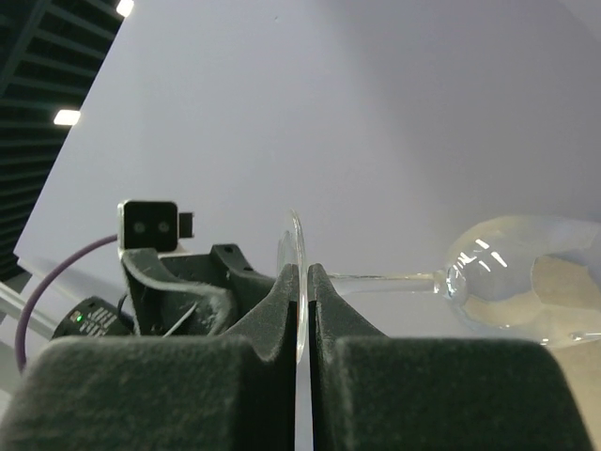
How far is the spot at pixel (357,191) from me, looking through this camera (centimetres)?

~68.4 cm

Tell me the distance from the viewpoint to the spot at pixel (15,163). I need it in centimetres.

~235.7 cm

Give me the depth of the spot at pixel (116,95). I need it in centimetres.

~67.4 cm

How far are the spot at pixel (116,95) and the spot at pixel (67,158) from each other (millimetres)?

~170 mm

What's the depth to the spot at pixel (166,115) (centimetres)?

~67.7 cm

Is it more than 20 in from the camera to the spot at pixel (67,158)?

Yes

